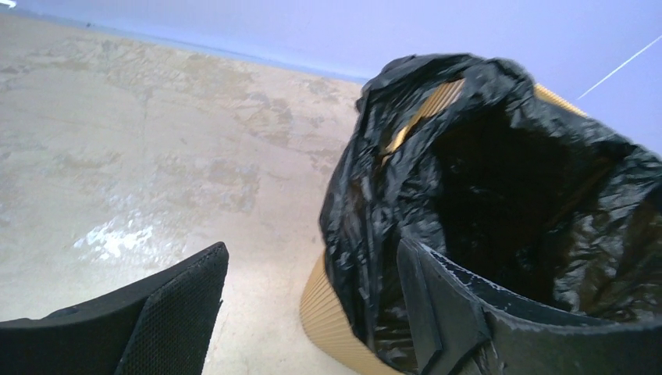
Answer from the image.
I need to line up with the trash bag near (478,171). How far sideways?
5.6 inches to the right

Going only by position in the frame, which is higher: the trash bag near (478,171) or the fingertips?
the trash bag near (478,171)

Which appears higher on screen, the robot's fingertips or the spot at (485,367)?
the robot's fingertips

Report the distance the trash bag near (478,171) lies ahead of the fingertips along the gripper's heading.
5.6 inches

